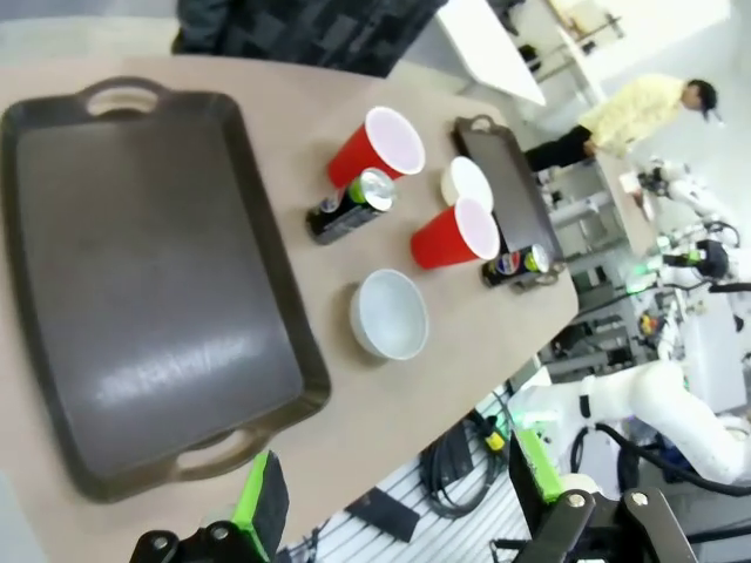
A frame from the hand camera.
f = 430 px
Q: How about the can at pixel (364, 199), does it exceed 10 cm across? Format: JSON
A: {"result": false}
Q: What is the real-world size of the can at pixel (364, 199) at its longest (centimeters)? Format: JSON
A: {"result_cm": 11.8}
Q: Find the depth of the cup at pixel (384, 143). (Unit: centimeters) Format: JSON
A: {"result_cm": 50.9}
